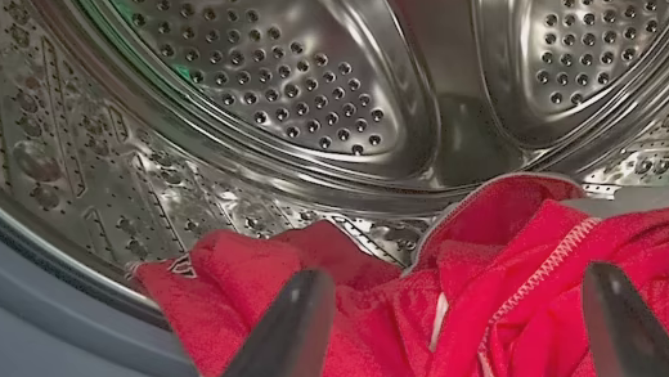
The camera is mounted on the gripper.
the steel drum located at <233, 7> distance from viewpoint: 0.486 m
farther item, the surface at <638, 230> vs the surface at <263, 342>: the surface at <638, 230>
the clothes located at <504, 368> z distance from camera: 0.193 m
